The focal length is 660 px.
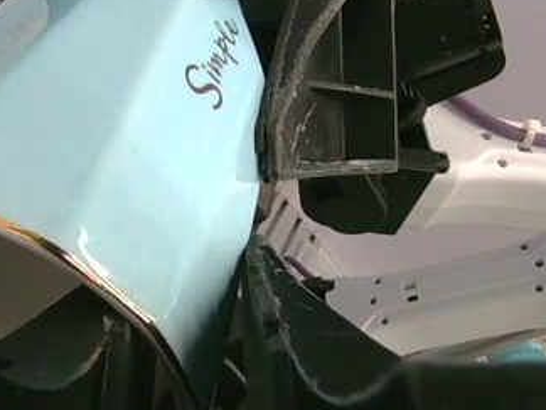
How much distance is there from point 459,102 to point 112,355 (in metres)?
0.33

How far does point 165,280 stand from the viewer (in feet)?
0.36

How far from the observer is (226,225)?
0.13m

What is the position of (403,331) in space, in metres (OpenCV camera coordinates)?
(0.095, 0.093, 0.503)

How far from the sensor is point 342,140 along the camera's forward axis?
0.662 feet

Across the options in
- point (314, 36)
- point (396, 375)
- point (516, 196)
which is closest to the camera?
point (396, 375)

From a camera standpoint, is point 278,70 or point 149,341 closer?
point 149,341

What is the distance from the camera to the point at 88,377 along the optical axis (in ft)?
0.22

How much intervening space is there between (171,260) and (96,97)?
0.03 meters

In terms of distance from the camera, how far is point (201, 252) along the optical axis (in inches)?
4.74

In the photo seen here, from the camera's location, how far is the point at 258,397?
97 mm

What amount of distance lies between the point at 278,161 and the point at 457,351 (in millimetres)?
409

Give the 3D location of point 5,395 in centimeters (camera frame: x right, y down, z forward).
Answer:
(-1.6, 1.2, 3.9)

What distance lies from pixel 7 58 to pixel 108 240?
0.146 ft

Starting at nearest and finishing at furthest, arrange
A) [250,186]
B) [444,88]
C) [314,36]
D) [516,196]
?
1. [250,186]
2. [314,36]
3. [444,88]
4. [516,196]

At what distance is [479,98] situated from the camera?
0.73 metres

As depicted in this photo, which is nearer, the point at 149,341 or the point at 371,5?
the point at 149,341

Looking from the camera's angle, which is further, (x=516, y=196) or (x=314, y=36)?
(x=516, y=196)

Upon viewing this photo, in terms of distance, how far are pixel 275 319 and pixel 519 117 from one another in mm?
703

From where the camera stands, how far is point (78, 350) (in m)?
0.08

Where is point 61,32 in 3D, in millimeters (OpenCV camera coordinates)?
(-42, -34, 125)

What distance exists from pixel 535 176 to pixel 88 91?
0.31m

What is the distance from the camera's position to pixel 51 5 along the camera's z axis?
133 millimetres
